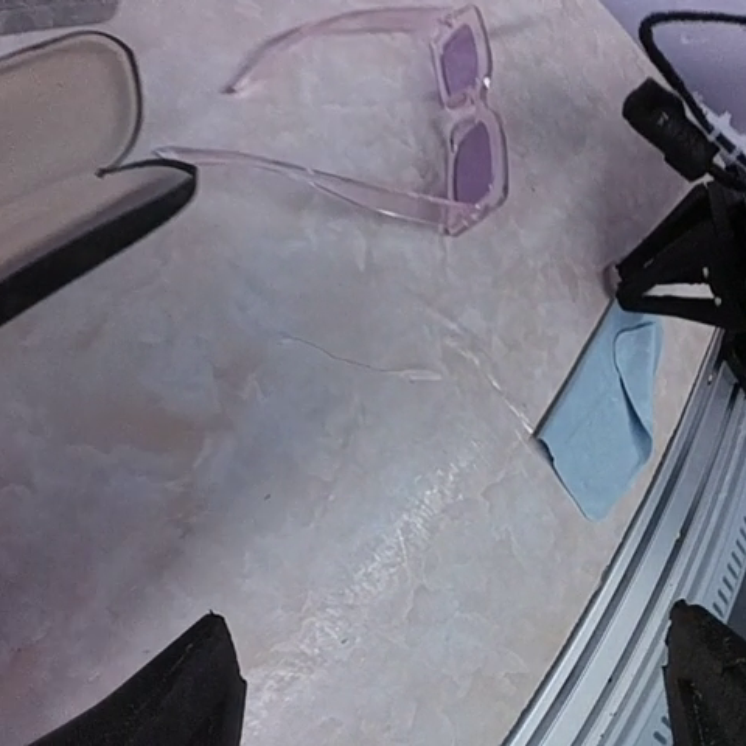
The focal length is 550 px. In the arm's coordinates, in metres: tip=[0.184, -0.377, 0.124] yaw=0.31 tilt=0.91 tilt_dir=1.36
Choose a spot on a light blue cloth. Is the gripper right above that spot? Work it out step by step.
Light blue cloth: pixel (594, 431)
Where the gripper would land: (284, 589)
Error right in the image ≈ 0.167 m
Error up in the image ≈ 0.076 m
Image right, in the arm's axes = (cos(yaw), sin(yaw)) = (cos(0.31), sin(0.31)) = (0.952, 0.305)
Image up, in the arm's axes = (-sin(yaw), cos(yaw)) = (-0.305, 0.952)
Move = error right * image right + error up * image up = 0.167 * (0.952, 0.305) + 0.076 * (-0.305, 0.952) = (0.136, 0.123) m
New position = tip + move = (0.184, -0.377) + (0.136, 0.123) = (0.320, -0.254) m
Length of the move = sqrt(0.136^2 + 0.123^2) = 0.183 m
Lined up (within 0.02 m)? 0.183 >= 0.02, so no
